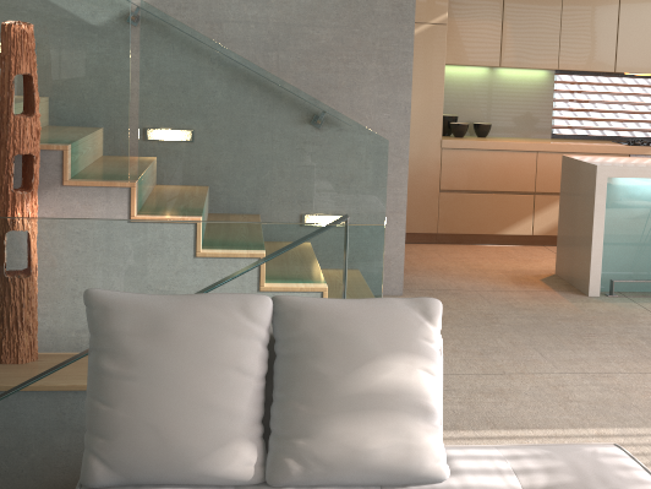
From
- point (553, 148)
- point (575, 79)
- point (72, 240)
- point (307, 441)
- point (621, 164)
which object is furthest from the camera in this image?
point (575, 79)

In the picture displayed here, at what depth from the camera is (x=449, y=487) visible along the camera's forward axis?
2.90m

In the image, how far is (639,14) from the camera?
30.3 ft

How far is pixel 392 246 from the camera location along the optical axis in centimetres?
709

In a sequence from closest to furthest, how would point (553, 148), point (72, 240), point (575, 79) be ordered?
point (72, 240)
point (553, 148)
point (575, 79)

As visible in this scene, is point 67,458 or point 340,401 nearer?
point 340,401

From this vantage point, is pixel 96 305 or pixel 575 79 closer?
pixel 96 305

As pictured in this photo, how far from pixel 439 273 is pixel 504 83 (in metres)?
2.52

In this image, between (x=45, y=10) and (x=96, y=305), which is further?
(x=45, y=10)

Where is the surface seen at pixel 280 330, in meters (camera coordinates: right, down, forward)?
(-0.12, 0.23, 2.94)

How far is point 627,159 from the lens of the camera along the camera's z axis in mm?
7659

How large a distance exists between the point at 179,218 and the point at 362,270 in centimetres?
215

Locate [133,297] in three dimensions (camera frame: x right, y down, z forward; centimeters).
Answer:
(-50, 14, 290)

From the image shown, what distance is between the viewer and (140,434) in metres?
2.82

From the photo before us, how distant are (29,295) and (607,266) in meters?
4.85

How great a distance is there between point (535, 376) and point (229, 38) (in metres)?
2.93

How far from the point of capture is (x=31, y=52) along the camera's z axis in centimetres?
520

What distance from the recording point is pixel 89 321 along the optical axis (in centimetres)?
288

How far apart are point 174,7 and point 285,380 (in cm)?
431

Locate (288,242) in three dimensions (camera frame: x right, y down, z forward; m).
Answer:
(-0.12, -0.01, 3.53)

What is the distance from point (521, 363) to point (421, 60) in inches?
158

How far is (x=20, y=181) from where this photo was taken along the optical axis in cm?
544

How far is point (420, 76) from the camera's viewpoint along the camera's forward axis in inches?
353
